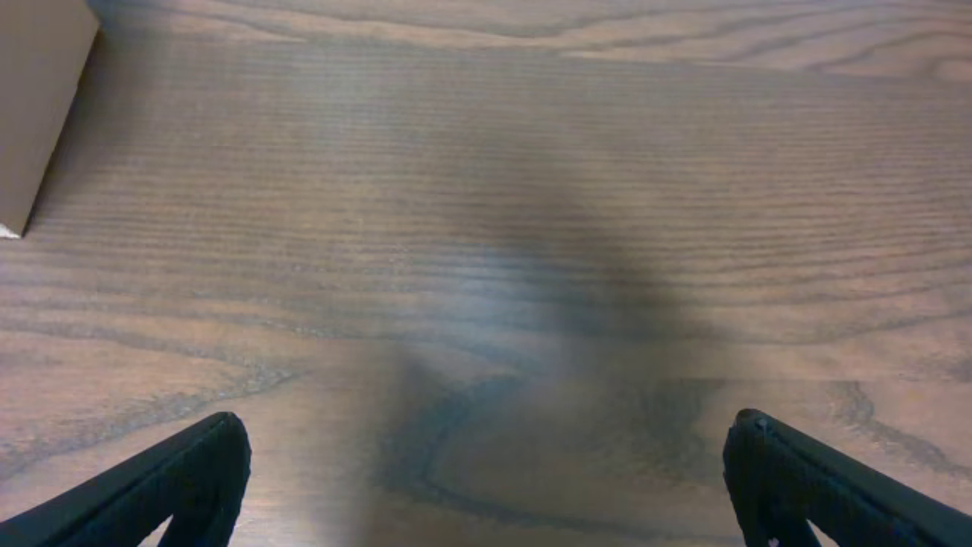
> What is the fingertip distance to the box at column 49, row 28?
275 millimeters
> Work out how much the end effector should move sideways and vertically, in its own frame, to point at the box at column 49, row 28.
left: 197 millimeters and up: 79 millimeters
